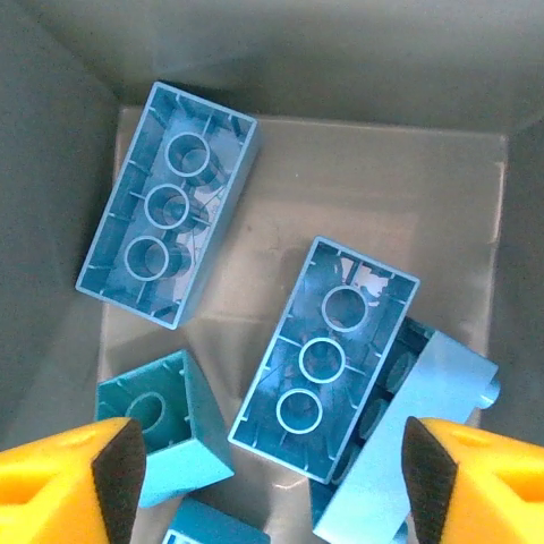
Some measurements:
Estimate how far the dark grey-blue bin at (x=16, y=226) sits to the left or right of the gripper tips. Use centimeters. left by 5.7cm
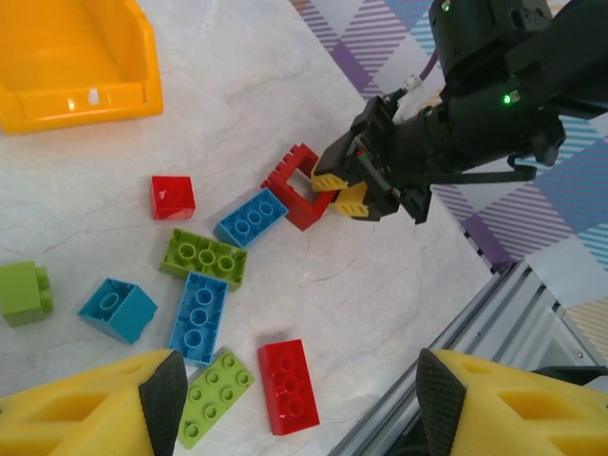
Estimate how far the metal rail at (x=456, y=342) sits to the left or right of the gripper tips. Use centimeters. right by 17.2cm
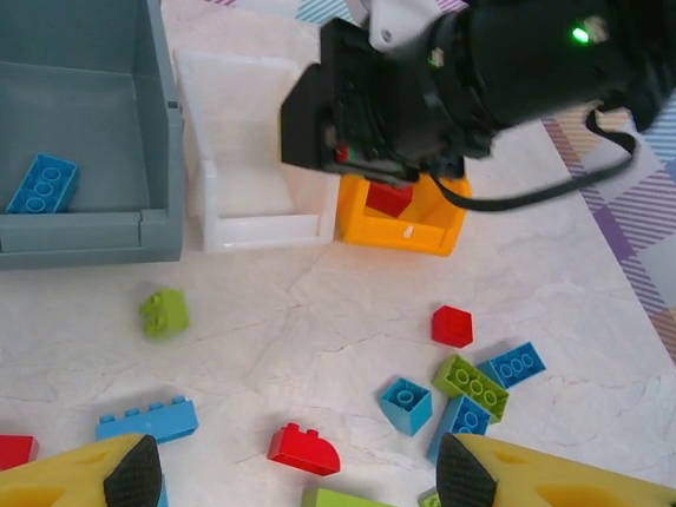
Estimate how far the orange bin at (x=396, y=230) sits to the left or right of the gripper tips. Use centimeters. right by 9.9cm
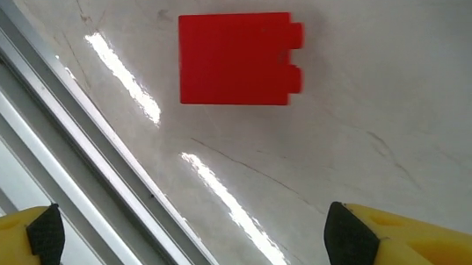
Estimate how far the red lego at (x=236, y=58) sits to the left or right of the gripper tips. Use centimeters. right by 1.5cm
